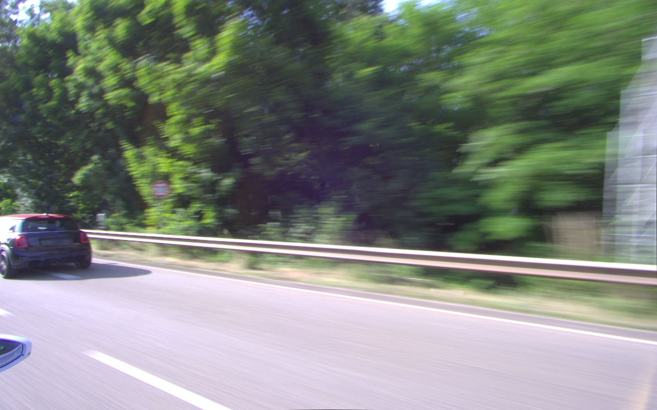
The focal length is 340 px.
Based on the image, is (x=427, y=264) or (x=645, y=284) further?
(x=427, y=264)

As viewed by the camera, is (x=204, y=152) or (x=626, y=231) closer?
(x=626, y=231)

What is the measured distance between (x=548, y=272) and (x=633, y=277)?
106 centimetres

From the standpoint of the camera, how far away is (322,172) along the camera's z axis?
44.4 ft

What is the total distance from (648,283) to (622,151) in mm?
5426

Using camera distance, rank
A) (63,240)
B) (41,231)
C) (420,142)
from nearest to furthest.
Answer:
(41,231) < (63,240) < (420,142)

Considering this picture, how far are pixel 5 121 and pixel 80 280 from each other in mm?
17127

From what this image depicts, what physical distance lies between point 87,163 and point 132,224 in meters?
7.02

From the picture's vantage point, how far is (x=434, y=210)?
10100mm

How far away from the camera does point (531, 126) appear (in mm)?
8900

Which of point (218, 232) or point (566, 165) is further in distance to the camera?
point (218, 232)

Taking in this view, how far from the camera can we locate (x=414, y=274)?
1009 cm

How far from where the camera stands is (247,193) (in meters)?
16.5

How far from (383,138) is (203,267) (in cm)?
679

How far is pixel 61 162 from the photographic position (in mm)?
22356

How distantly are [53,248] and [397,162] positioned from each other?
8967 mm

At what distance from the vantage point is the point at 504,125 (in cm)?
904

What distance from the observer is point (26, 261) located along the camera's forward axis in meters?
7.19

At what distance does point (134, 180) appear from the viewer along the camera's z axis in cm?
1790

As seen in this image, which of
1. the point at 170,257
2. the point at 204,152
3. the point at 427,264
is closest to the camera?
the point at 427,264

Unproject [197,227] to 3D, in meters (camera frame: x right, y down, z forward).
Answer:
(-5.30, 0.64, 13.55)

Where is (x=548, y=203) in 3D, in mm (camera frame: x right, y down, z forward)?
(5327, -191, 8147)

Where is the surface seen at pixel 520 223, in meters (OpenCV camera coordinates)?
(5.03, 0.31, 8.83)
